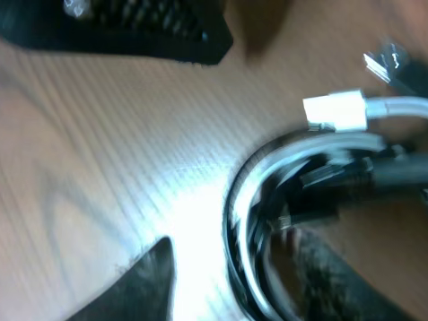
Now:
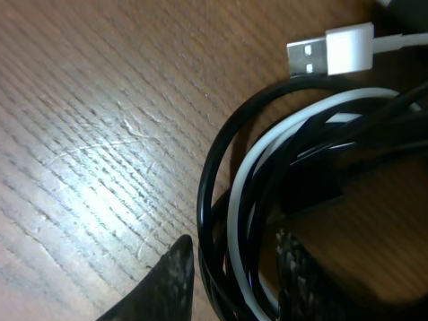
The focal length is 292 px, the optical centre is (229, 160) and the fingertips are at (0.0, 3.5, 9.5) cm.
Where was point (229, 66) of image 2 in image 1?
[282, 119]
